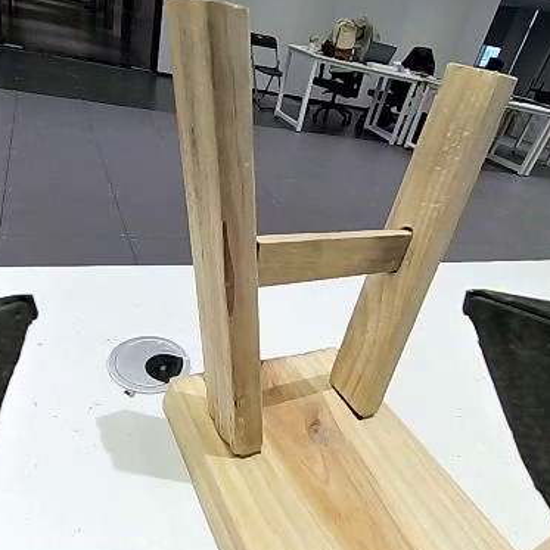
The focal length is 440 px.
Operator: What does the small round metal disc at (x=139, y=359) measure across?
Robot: about 5.5 cm
